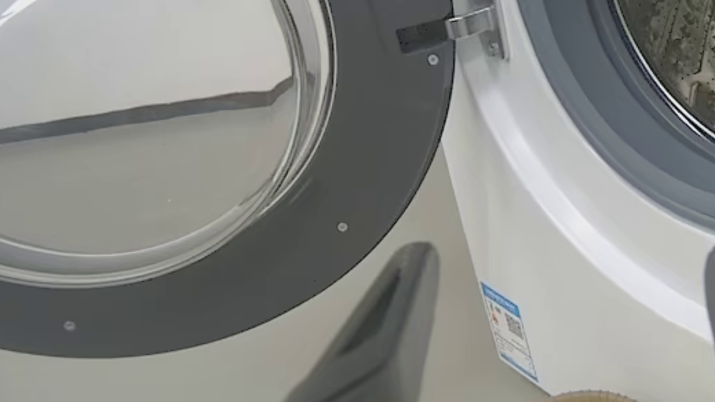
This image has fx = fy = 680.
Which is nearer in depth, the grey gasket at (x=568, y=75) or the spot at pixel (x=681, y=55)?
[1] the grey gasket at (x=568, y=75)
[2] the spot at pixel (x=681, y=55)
1
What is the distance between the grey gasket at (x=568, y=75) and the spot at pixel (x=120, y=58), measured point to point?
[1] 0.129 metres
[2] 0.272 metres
2
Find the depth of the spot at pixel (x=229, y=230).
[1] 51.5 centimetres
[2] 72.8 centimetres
1
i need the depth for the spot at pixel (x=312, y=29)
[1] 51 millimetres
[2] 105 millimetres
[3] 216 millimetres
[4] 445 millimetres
4
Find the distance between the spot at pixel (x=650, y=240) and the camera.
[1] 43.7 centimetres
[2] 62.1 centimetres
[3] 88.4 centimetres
1
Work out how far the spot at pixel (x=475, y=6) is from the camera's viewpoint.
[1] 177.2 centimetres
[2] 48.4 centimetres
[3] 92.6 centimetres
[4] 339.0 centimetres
2
